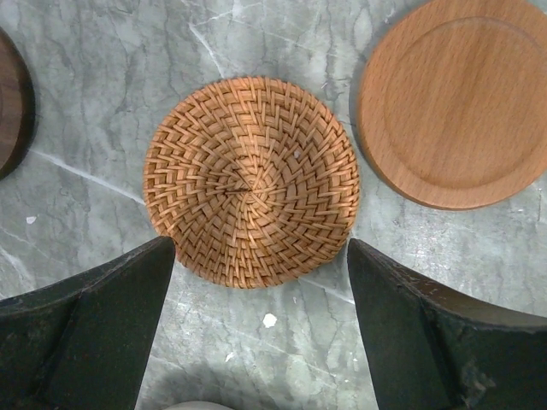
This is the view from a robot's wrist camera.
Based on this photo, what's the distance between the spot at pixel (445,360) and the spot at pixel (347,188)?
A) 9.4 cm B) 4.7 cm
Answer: A
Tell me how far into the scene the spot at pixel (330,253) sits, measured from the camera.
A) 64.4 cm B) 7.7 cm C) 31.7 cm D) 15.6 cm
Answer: D
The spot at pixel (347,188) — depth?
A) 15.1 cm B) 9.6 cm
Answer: A
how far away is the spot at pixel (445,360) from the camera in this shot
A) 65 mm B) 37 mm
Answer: A
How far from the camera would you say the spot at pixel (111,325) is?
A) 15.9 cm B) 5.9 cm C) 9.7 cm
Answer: C
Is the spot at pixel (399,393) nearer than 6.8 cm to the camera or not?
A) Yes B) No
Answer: B
